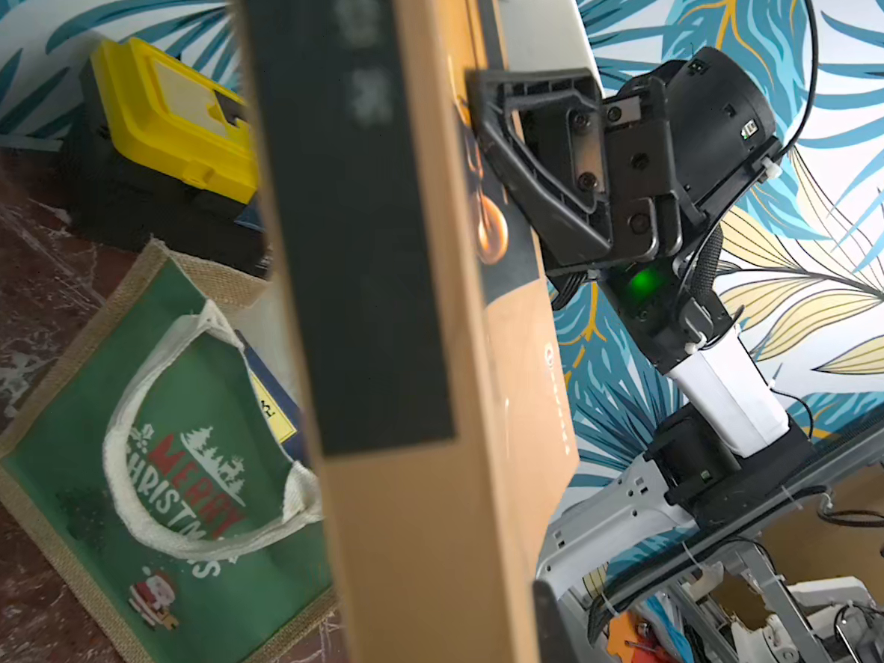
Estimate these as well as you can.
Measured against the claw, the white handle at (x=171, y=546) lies left.
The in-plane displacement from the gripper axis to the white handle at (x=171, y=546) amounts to 20.5 centimeters left and 18.5 centimeters down.
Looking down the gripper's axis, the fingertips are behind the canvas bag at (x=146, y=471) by 20.8 centimeters.
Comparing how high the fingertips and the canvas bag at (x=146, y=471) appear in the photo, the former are lower.
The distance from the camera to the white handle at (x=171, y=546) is 32.7 centimeters.
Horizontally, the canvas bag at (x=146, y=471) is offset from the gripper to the left.
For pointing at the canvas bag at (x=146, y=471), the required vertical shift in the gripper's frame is down.
